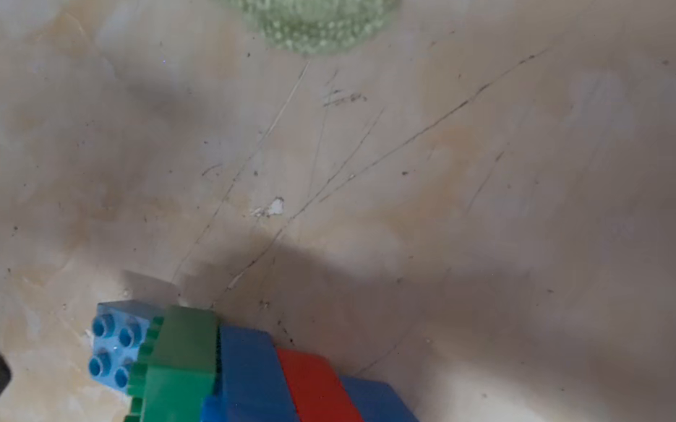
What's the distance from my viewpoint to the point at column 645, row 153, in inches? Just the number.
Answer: 5.6
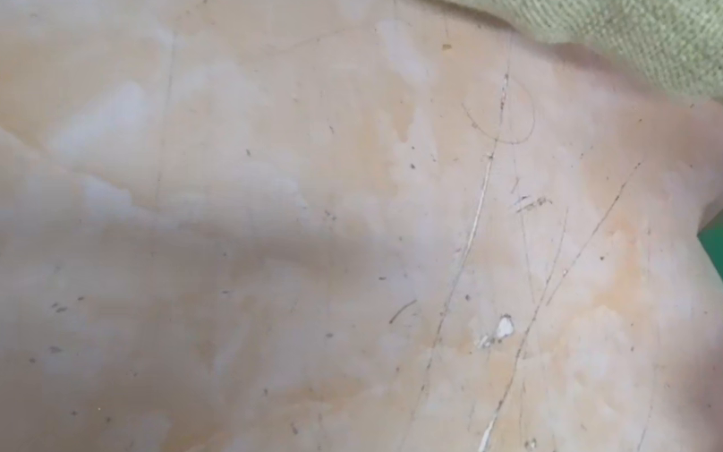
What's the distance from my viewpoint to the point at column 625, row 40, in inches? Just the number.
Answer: 5.6
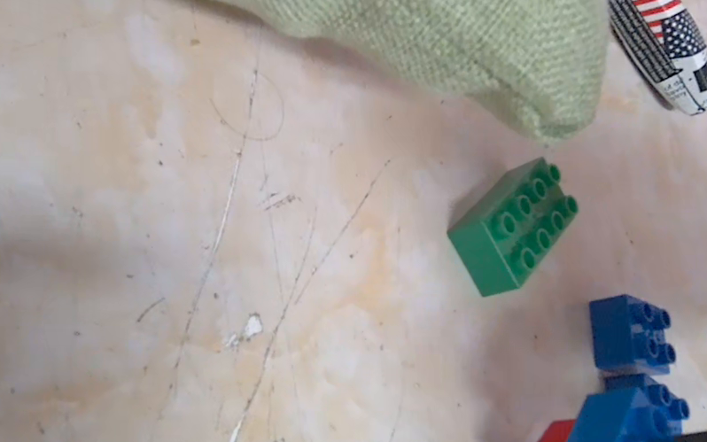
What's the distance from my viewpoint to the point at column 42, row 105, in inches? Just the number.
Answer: 6.5
